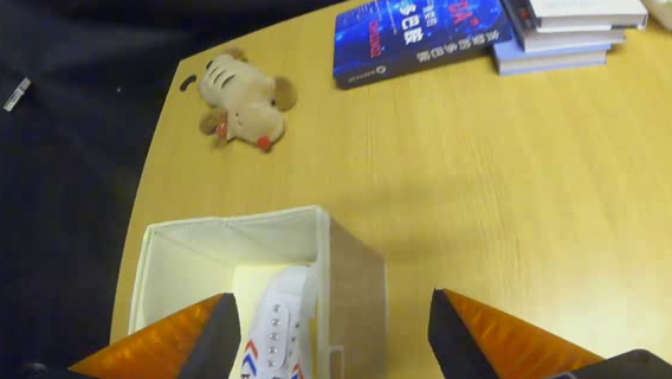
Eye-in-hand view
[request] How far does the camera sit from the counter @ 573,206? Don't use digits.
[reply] thirty-six centimetres
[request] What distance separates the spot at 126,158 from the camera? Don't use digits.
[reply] one hundred centimetres
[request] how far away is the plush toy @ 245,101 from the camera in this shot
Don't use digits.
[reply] fifty-six centimetres
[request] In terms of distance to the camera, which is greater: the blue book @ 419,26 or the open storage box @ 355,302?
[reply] the blue book
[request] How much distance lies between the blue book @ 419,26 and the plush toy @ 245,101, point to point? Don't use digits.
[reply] twenty-nine centimetres
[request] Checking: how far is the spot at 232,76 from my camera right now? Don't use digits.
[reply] sixty centimetres
